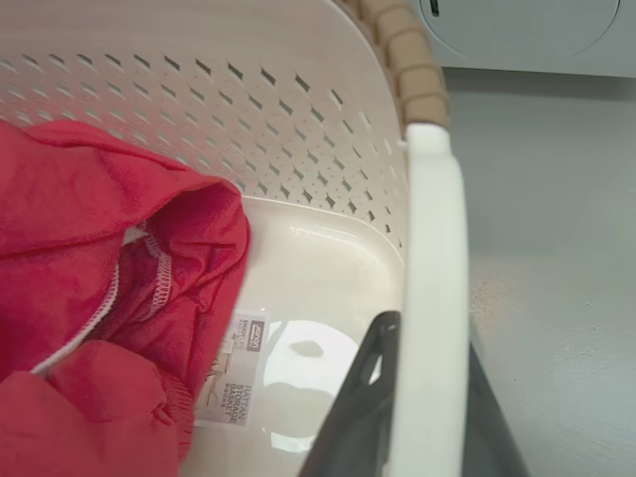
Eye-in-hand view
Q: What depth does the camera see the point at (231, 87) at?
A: Maybe 0.215 m.
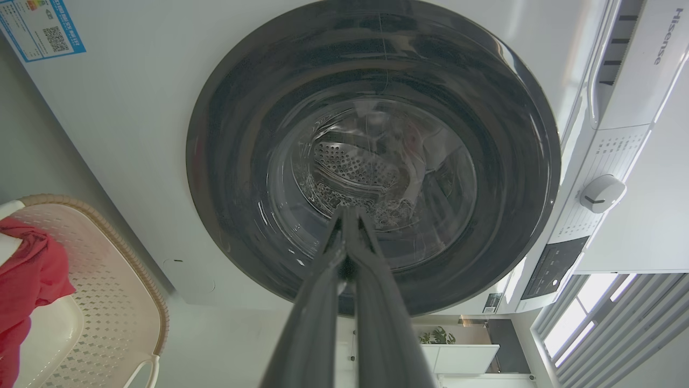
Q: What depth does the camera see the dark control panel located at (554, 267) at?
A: Maybe 0.431 m.
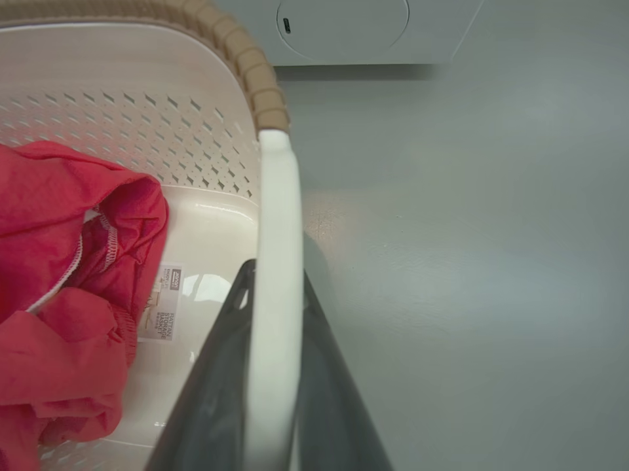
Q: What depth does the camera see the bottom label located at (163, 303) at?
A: Maybe 0.212 m.
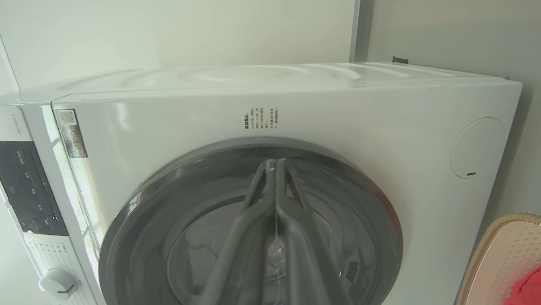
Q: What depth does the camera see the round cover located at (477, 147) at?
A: Maybe 0.432 m.
